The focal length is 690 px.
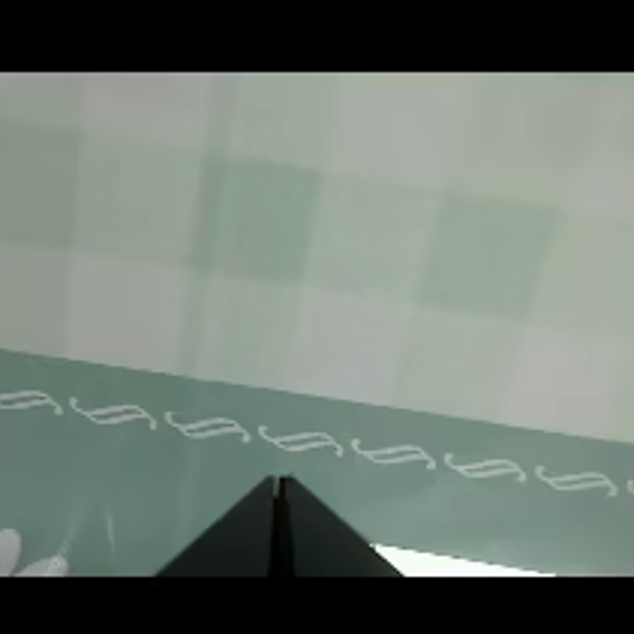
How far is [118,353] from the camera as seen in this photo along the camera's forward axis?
0.259 metres

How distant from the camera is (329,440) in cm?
27.3

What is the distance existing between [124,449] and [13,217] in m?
0.098

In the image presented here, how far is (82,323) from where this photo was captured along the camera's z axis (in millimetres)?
255

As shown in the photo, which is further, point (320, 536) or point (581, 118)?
point (581, 118)

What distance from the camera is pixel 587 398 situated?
0.271 m

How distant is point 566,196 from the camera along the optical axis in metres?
0.246

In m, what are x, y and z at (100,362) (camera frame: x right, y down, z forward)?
(-0.084, 0.017, 0.261)

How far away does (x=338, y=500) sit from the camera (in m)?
0.281

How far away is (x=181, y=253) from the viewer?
249mm

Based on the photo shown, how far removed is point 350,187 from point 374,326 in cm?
5.2

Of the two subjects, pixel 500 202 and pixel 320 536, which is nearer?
pixel 320 536

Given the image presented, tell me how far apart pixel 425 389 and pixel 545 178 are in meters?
0.086

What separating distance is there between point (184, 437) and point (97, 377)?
0.042m

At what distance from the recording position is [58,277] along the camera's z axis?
0.250m

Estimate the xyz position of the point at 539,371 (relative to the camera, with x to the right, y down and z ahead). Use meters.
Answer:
(0.084, 0.021, 0.267)

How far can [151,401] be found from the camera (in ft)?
0.873

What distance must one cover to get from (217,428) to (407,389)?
0.076m

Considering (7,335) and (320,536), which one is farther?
(7,335)

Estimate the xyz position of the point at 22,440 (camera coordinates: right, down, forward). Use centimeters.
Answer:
(-11.9, 5.0, 26.9)

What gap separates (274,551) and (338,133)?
13.9 cm
